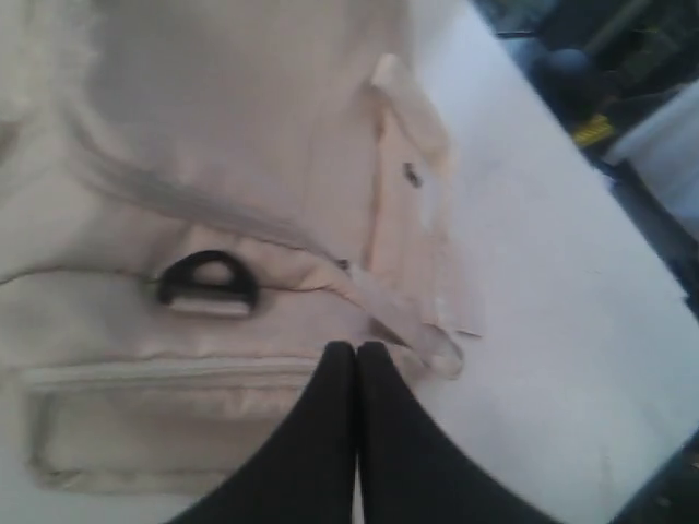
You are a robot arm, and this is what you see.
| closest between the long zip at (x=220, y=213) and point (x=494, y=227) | long zip at (x=220, y=213) |
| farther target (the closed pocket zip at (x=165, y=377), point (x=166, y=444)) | point (x=166, y=444) |
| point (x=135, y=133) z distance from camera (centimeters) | 28.2 |
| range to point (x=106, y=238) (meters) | 0.275 |
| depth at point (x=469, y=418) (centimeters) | 48.8 |
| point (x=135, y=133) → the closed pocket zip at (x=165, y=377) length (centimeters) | 12.6 |
